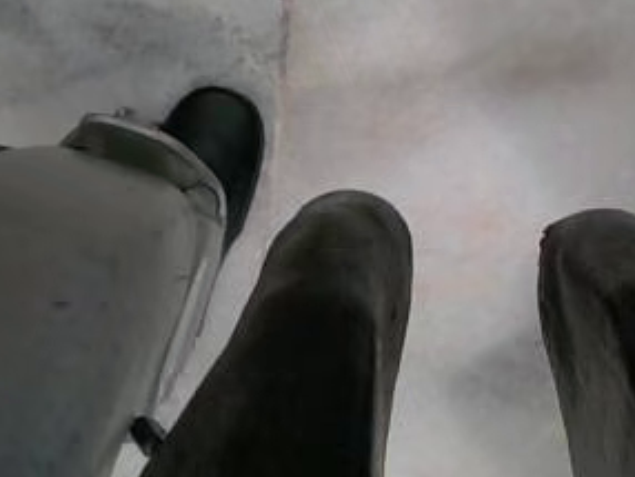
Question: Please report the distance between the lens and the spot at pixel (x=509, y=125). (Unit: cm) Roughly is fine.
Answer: Roughly 60 cm from the viewpoint.

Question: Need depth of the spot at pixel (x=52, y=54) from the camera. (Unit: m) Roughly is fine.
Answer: Around 0.60 m.

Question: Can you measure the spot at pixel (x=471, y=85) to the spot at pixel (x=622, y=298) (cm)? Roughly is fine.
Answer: I get 54 cm.

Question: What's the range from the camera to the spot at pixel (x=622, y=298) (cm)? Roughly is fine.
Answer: 7 cm or so.

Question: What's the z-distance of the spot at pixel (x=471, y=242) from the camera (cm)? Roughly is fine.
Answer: The depth is 62 cm.

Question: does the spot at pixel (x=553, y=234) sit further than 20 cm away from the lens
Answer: Nope.

